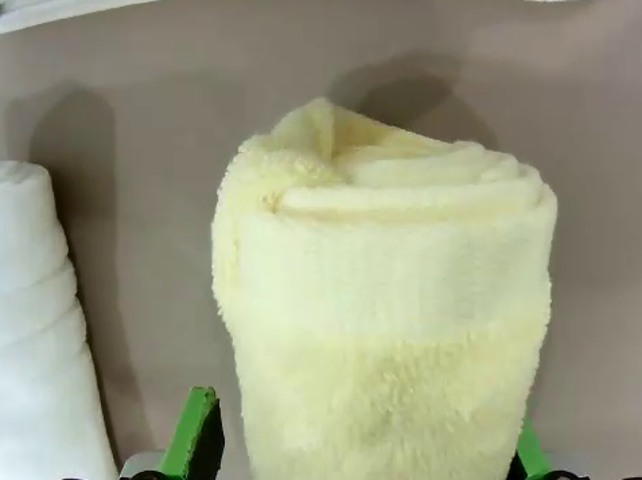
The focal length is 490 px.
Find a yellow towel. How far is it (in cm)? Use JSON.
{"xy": [388, 339], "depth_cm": 8.1}
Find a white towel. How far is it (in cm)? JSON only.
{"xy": [4, 312], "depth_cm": 14.5}
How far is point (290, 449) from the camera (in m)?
0.09
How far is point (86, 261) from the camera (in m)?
0.19
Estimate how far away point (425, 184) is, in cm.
8.5
